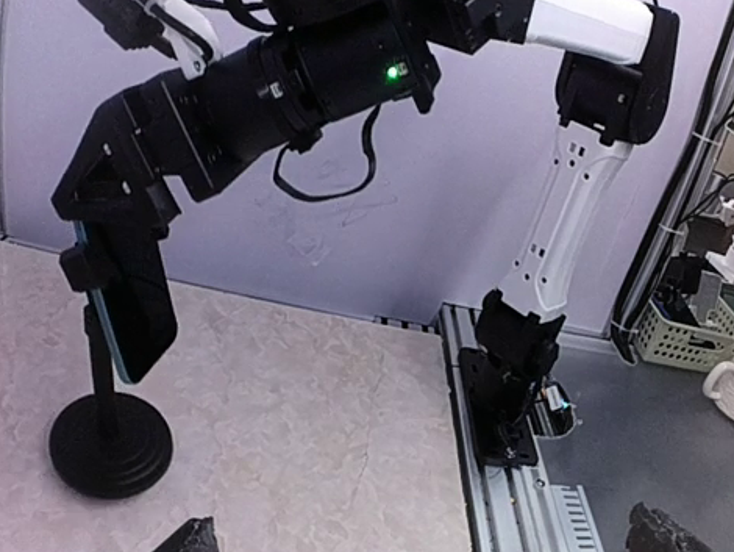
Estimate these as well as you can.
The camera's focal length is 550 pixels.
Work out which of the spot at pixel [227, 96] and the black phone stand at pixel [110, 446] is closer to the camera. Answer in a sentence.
Checking the spot at pixel [227, 96] against the black phone stand at pixel [110, 446], the one with less depth is the spot at pixel [227, 96].
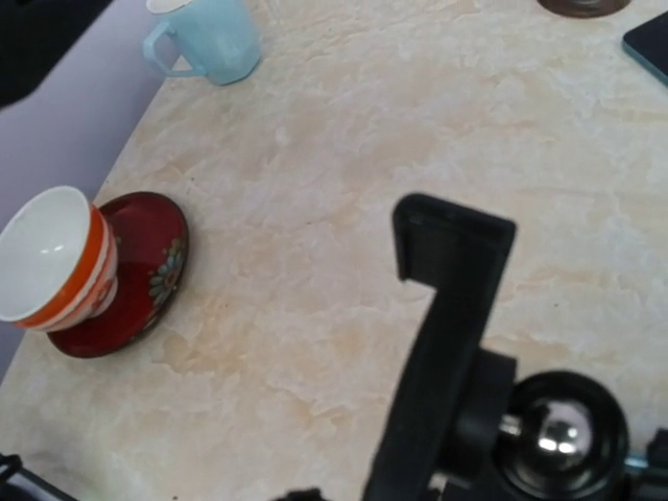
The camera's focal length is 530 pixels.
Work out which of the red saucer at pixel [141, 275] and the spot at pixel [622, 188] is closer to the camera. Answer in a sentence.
Checking the red saucer at pixel [141, 275] against the spot at pixel [622, 188], the one with less depth is the spot at pixel [622, 188].
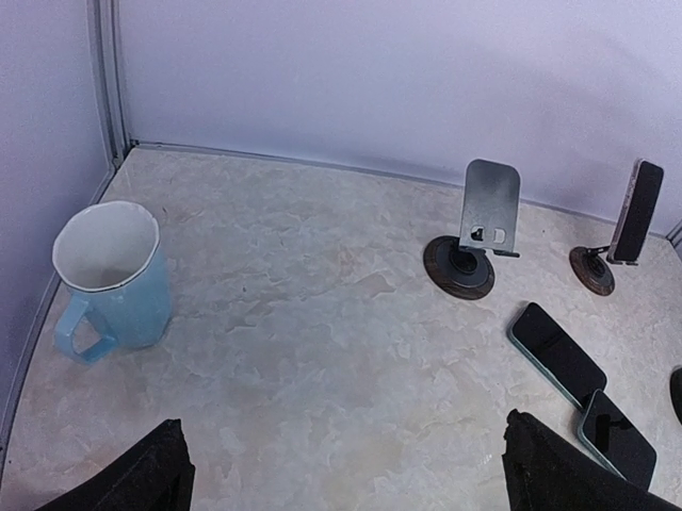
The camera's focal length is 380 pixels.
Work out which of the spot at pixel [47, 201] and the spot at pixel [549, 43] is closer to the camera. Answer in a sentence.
Checking the spot at pixel [47, 201] against the spot at pixel [549, 43], the one with less depth is the spot at pixel [47, 201].
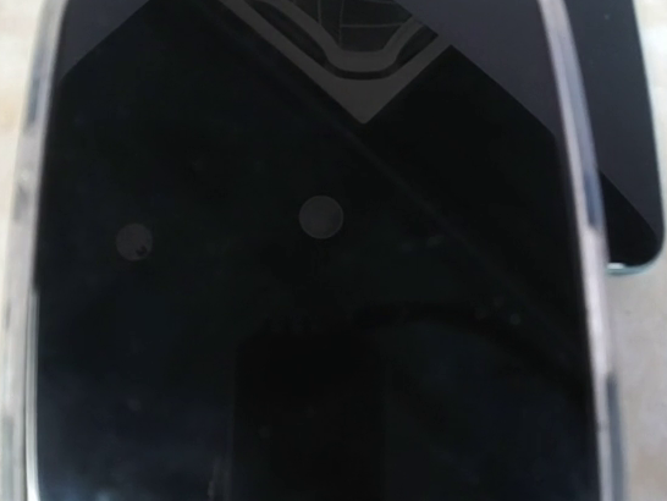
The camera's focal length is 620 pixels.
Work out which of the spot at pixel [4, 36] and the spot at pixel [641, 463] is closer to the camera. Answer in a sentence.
Checking the spot at pixel [4, 36] against the spot at pixel [641, 463], the one with less depth is the spot at pixel [641, 463].
